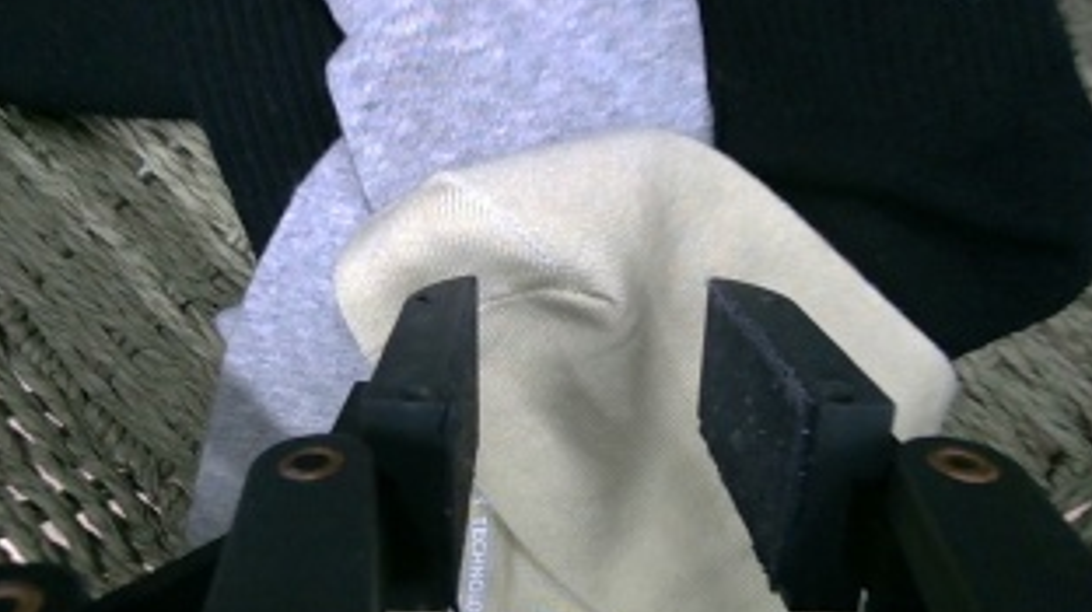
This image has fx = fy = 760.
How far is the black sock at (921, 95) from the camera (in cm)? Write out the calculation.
True span ~ 7.7 cm
Opposite edges: (715, 131), (1074, 69)
Apparent span = sqrt((1074 - 715)**2 + (131 - 69)**2) = 364 px
Distance = focal length * true span / apparent span = 760 * 7.7 / 364 = 16.1 cm
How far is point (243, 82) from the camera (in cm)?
15.4
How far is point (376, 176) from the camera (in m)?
0.137
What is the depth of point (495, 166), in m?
0.123
